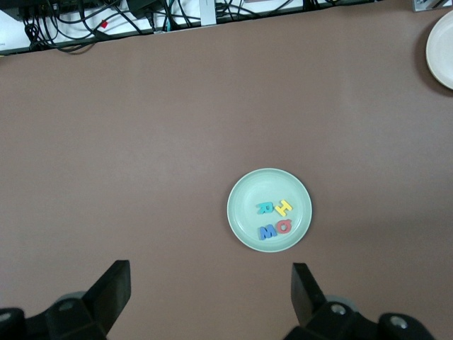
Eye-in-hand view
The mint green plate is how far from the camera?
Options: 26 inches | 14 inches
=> 26 inches
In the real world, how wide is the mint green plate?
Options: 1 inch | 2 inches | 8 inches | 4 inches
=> 8 inches
